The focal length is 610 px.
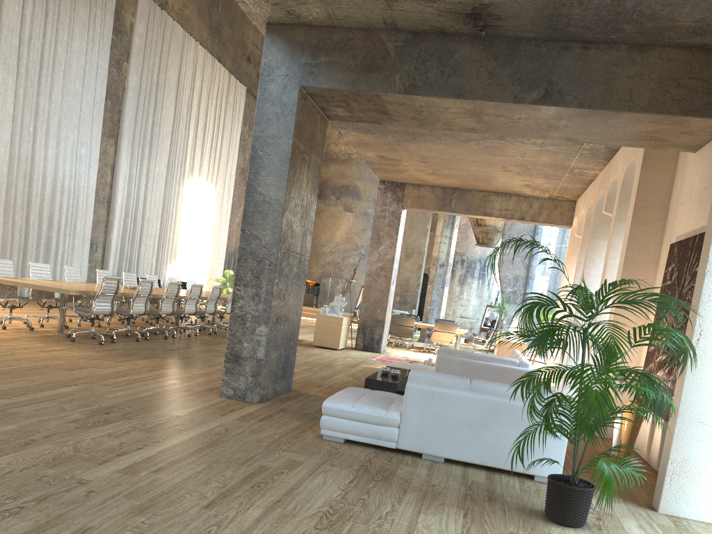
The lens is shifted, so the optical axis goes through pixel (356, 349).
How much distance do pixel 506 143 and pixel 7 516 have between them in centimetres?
843

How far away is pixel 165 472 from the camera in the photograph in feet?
12.8

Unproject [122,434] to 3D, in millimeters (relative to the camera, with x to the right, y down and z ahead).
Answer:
(-1759, 636, 4595)

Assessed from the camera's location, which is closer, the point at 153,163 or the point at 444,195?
the point at 444,195

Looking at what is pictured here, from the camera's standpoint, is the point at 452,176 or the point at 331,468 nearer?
the point at 331,468

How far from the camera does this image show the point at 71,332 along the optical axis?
9.22 metres

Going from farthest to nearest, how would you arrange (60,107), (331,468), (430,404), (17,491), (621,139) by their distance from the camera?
(60,107), (621,139), (430,404), (331,468), (17,491)

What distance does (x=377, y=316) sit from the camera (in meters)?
13.9

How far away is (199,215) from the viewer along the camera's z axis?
72.9 ft

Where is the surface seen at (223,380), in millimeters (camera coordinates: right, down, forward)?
(-1408, 330, 6497)

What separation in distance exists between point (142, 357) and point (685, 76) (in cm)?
702

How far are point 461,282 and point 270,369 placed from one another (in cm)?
2100

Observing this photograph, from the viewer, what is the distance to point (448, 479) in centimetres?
465

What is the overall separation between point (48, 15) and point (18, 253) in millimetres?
5366

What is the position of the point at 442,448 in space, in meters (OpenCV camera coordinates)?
(0.72, 0.83, 5.10)

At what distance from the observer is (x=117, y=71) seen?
16.7 meters

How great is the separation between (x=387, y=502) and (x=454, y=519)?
0.44 meters

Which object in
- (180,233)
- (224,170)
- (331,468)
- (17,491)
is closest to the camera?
(17,491)

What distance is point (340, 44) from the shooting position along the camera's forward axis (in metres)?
6.02

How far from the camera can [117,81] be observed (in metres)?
16.7

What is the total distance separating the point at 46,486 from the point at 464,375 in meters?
5.85

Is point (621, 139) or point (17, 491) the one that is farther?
point (621, 139)

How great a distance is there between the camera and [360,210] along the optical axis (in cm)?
2745
